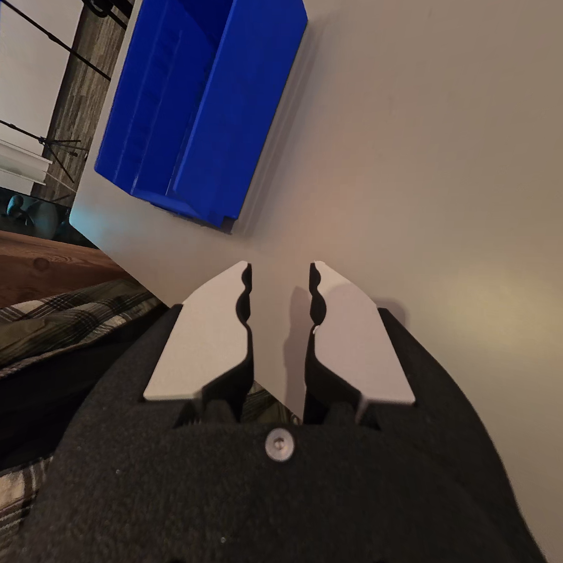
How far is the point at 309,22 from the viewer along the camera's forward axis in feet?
0.966

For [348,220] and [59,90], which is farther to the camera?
[59,90]

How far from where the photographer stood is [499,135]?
18.2 cm

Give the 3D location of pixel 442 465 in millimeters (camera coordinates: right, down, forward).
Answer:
(34, 39, 50)

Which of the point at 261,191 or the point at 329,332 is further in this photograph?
the point at 261,191

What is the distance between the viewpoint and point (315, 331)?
3.22 inches

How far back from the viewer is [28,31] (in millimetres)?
3115

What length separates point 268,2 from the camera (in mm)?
238

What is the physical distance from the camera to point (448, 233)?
0.630 feet

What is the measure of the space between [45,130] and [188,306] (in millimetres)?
5457

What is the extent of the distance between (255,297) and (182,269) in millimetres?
152

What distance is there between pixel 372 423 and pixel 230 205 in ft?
0.937

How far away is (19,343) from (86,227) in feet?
1.286

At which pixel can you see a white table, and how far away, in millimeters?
(426, 152), 207 millimeters

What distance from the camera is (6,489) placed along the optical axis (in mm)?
237

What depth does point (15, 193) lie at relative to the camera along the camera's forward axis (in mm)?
1756

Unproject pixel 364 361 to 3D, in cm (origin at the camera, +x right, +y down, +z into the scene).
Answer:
(2.5, 2.4, 7.2)

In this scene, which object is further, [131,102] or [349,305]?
[131,102]
